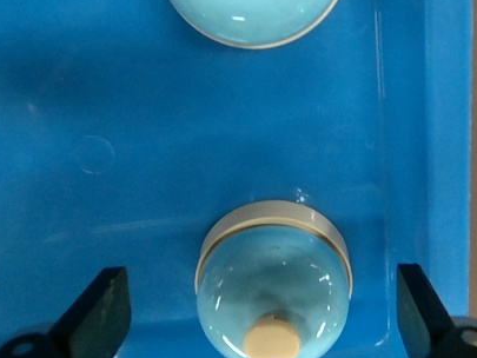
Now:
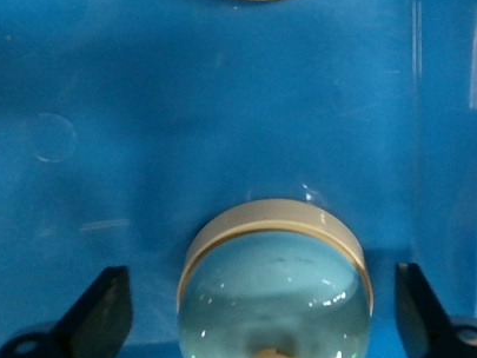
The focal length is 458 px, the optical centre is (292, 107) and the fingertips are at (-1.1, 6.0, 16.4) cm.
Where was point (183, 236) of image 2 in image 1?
[198, 231]
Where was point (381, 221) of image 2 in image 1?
[359, 212]
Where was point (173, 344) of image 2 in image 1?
[194, 319]
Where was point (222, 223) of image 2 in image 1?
[230, 220]
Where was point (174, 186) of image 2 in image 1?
[191, 191]
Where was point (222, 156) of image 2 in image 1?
[229, 166]
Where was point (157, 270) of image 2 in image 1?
[177, 259]
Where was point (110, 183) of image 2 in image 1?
[139, 190]
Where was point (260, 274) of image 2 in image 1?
[261, 259]
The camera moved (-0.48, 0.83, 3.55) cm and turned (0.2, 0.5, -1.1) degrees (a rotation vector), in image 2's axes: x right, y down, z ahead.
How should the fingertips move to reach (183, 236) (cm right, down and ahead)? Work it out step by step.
Same point in image 1: (198, 231)
Lens distortion: small
Without the rotation = (198, 231) rotated by (-0.2, -0.5, 1.1) degrees = (191, 231)
Parallax in x = 191 - 183 = 8 px, too small to triangulate
Depth ≈ 15.3 cm
Right of the camera = (x - centre x) * depth / focal length = (183 - 292) * 15.3 / 458 = -3.6 cm
Down from the camera = (y - centre y) * depth / focal length = (236 - 107) * 15.3 / 458 = 4.3 cm
Offset = (right, down, depth) - fingertips = (-3.6, 4.3, 15.3) - (-1.1, 6.0, 16.4) = (-2.5, -1.7, -1.1) cm
Between the fingers? no
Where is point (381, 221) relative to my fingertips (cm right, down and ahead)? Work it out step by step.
Same point in image 1: (359, 212)
Lens distortion: small
Without the rotation = (359, 212) rotated by (-0.2, -0.5, 1.1) degrees = (353, 215)
Parallax in x = 353 - 381 = -28 px
Pixels from centre = 353 - 292 = 61 px
Depth = (focal length * move right - pixels from centre * move ahead) / parallax = (458 * (-0.48) - 61 * 3.55) / (-28) = (-219.84 - 216.55) / (-28) = -436.39 / (-28) = 15.6 cm
Right of the camera = (x - centre x) * depth / focal length = (381 - 292) * 15.6 / 458 = 3.0 cm
Down from the camera = (y - centre y) * depth / focal length = (221 - 107) * 15.6 / 458 = 3.9 cm
Offset = (right, down, depth) - fingertips = (3.0, 3.9, 15.6) - (-1.1, 6.0, 16.4) = (4.1, -2.1, -0.8) cm
Between the fingers? no
